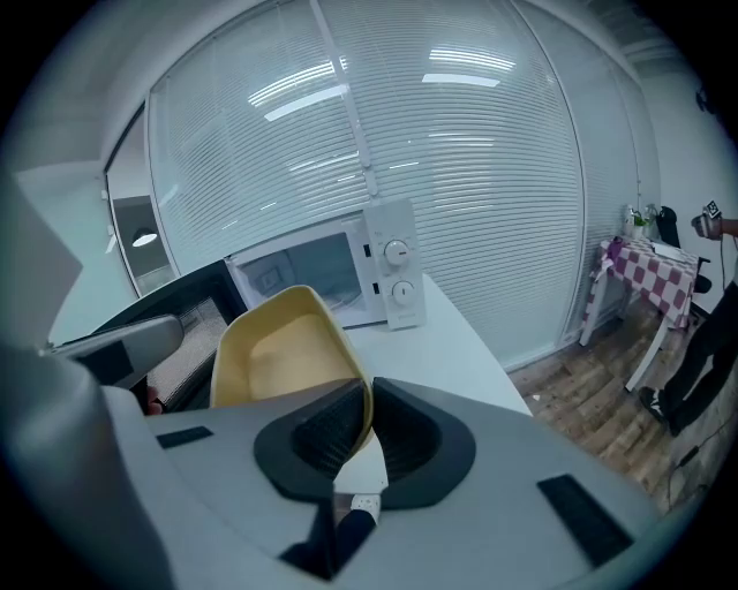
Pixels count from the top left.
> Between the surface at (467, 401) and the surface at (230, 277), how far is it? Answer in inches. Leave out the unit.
18.4
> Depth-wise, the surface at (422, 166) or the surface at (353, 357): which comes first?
surface at (353, 357)
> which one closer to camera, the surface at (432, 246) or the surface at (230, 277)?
surface at (230, 277)
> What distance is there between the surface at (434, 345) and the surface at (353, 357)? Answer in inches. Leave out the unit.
9.5
